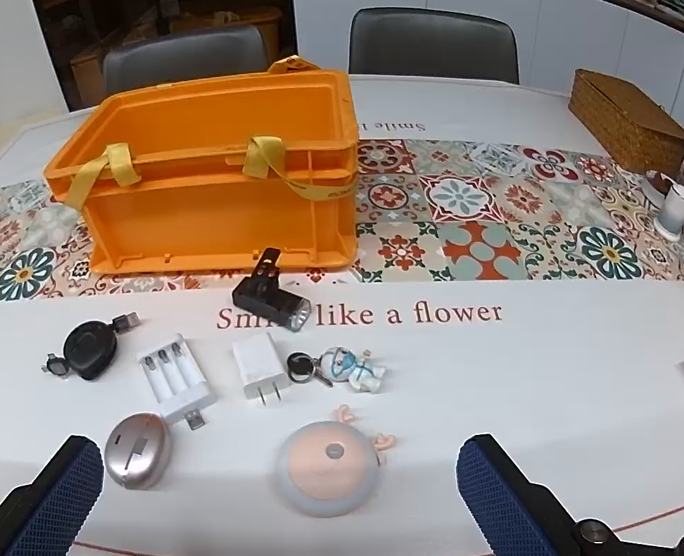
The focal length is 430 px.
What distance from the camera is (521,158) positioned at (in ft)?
2.031

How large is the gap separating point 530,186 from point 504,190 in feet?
0.169

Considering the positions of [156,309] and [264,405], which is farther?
[156,309]

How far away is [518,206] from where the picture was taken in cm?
53.1

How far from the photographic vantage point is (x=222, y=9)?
1.400 m

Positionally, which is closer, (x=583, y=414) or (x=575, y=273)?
(x=583, y=414)

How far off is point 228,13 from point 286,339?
4.297 ft

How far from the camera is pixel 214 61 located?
0.816 meters

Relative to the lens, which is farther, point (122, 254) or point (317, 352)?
point (122, 254)

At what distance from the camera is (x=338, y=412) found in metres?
0.333

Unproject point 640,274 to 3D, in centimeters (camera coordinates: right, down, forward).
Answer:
(37.9, -1.4, 45.4)

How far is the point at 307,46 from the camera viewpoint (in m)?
1.179

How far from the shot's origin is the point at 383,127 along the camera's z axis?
0.667m

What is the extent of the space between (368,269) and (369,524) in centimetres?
25.0

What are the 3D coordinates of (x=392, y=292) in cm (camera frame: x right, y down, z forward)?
(4.9, 1.4, 42.4)

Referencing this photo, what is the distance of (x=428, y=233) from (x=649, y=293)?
0.291 meters

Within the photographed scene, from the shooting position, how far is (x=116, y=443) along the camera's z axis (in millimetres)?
277

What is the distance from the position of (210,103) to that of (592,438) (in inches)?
20.84

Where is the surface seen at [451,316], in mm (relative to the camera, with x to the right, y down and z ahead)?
(105, 35, 404)

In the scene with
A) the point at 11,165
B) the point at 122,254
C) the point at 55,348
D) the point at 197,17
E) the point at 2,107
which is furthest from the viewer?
the point at 2,107

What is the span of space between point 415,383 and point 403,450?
0.062 m

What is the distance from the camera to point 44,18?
3.319 ft

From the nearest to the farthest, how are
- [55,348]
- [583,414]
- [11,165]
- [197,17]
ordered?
[583,414] → [55,348] → [11,165] → [197,17]
